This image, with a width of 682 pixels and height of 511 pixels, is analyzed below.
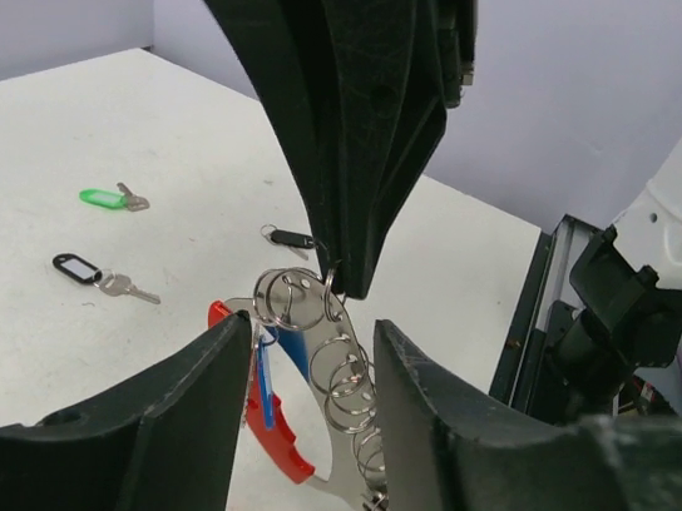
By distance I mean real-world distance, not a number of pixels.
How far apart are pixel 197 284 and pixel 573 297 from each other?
16.00 inches

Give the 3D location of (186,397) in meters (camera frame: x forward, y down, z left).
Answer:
(0.086, 0.025, 0.028)

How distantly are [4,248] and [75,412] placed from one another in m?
0.428

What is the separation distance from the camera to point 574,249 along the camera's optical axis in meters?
0.647

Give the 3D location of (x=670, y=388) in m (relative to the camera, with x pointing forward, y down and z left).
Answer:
(0.492, 0.133, -0.328)

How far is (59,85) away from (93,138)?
0.147 meters

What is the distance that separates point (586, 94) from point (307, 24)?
1.920 feet

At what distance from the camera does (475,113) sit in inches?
26.80

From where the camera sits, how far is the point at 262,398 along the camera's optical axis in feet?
0.724

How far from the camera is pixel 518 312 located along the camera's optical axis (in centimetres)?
52.2

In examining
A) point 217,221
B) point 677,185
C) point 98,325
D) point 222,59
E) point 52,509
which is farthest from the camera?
point 222,59

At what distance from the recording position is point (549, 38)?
1.969 feet

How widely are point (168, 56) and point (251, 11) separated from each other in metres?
0.836

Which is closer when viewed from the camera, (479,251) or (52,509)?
(52,509)

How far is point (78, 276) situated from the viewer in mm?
410

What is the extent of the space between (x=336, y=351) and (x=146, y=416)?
12.1cm

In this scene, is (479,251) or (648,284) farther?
(479,251)

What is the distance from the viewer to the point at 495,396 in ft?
1.403

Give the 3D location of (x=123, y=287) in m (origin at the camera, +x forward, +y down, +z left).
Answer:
(0.417, 0.028, 0.187)

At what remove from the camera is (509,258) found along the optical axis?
1.950 ft

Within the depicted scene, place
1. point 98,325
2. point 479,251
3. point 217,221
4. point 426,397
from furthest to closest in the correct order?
point 479,251 → point 217,221 → point 98,325 → point 426,397

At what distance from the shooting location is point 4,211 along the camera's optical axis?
45.3 cm

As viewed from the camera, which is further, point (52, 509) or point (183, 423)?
point (183, 423)
